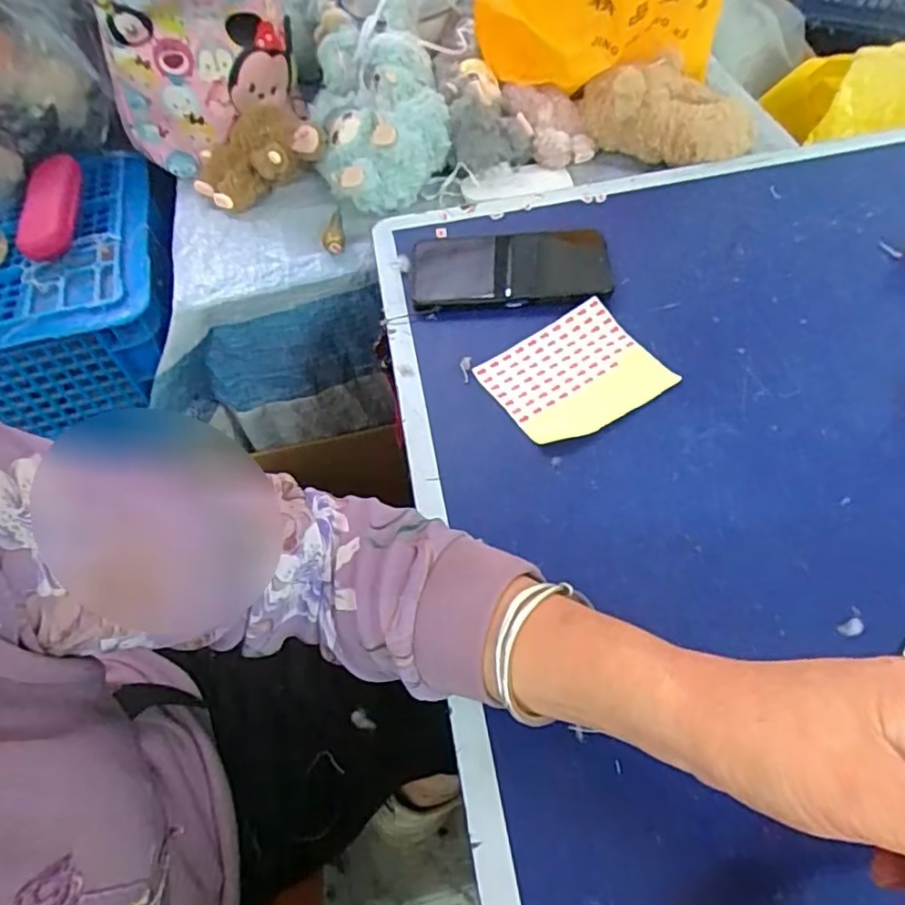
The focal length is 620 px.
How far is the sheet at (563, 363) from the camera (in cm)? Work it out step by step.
Endpoints: (472, 369), (680, 380)
True size ≈ 15.8 cm
Size in the image = √((680 − 472)² + (380 − 369)²) = 208 px
Distance from the camera = focal length × true size ÷ size in the image = 620 × 15.8 ÷ 208 = 47.1 cm
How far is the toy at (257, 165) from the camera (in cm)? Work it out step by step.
Endpoints: (204, 197), (300, 118)
True size ≈ 12.7 cm
Size in the image = √((300 − 204)² + (197 − 118)²) = 124 px
Distance from the camera = focal length × true size ÷ size in the image = 620 × 12.7 ÷ 124 = 63.5 cm
